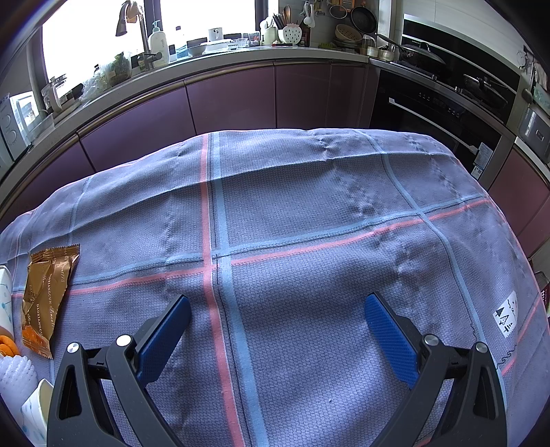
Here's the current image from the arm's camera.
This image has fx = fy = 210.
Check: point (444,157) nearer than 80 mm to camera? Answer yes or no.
No
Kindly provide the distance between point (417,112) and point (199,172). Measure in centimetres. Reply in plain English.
The estimated distance from point (199,172) to point (417,112) is 120.7 cm.
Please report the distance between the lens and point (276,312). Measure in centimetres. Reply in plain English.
Measured from the camera, point (276,312) is 10.7 cm away.
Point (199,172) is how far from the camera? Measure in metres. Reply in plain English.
Point (199,172) lies at roughly 0.166 m from the camera.
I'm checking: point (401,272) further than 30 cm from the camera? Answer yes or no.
No
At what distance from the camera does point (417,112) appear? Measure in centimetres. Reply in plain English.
The depth of point (417,112) is 79.5 cm.
